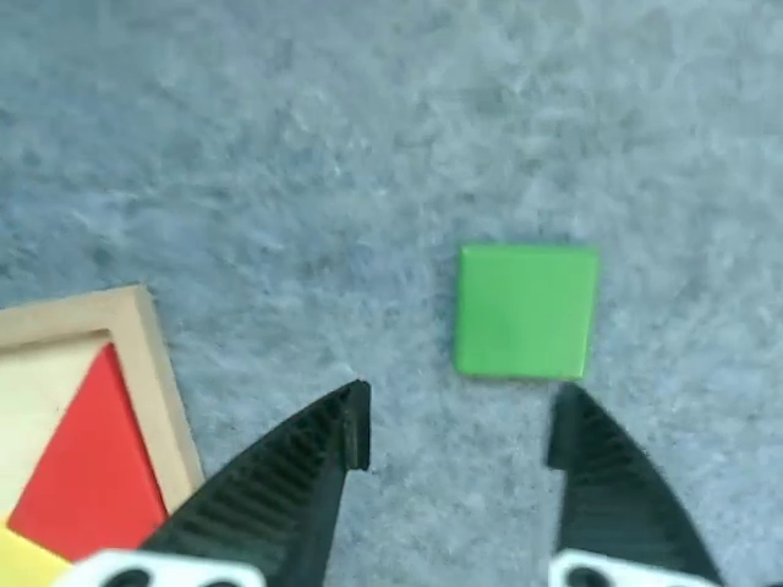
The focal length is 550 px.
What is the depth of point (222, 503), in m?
0.086
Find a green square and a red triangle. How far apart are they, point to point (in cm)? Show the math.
Green square: pixel (526, 302), depth: about 14.7 cm
Red triangle: pixel (91, 498), depth: about 16.7 cm
Gap across the image: about 14.0 cm
Depth gap = 16.7 - 14.7 = 2.0 cm
Straight-line distance = sqrt(gap across the image^2 + depth gap^2) = sqrt(14.0^2 + 2.0^2) = 14.1 cm
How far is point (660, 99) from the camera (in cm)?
14.4
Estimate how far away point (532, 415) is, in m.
0.163
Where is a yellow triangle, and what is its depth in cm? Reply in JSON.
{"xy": [28, 565], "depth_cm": 17.4}
